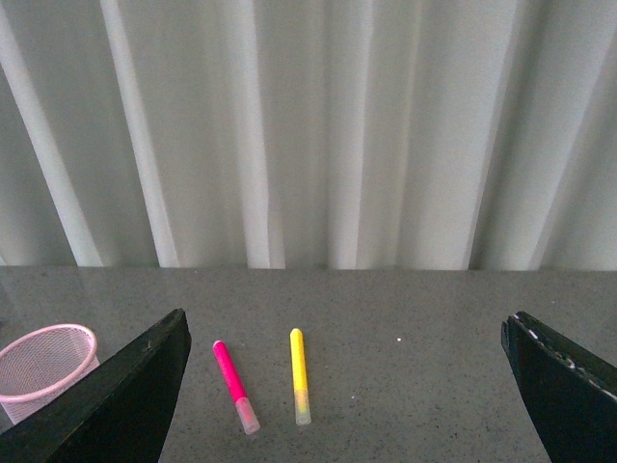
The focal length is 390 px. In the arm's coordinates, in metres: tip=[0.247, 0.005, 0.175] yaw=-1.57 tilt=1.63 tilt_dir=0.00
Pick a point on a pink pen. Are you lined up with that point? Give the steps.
Pink pen: pixel (236, 390)
Where the gripper would land, going straight down: below the image
Offset right in the image ≈ -0.095 m
Offset up in the image ≈ 0.218 m
Image right, in the arm's axes = (cos(yaw), sin(yaw)) = (cos(-1.57), sin(-1.57)) = (0.001, -1.000)
Image up, in the arm's axes = (-sin(yaw), cos(yaw)) = (1.000, 0.001)
Move = offset right × image right + offset up × image up = -0.095 × (0.001, -1.000) + 0.218 × (1.000, 0.001) = (0.218, 0.095) m
New position = tip + move = (0.247, 0.005) + (0.218, 0.095) = (0.465, 0.100) m
Length of the move = √(0.218² + 0.095²) = 0.238 m
Lined up (within 0.02 m)? 0.238 ≥ 0.02, so no
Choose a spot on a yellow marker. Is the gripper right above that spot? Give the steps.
Yellow marker: pixel (301, 386)
Where the gripper would land, going straight down: below the image
Offset right in the image ≈ -0.025 m
Offset up in the image ≈ 0.223 m
Image right, in the arm's axes = (cos(yaw), sin(yaw)) = (cos(-1.57), sin(-1.57)) = (0.001, -1.000)
Image up, in the arm's axes = (-sin(yaw), cos(yaw)) = (1.000, 0.001)
Move = offset right × image right + offset up × image up = -0.025 × (0.001, -1.000) + 0.223 × (1.000, 0.001) = (0.223, 0.025) m
New position = tip + move = (0.247, 0.005) + (0.223, 0.025) = (0.470, 0.030) m
Length of the move = √(0.223² + 0.025²) = 0.224 m
Lined up (within 0.02 m)? 0.224 ≥ 0.02, so no
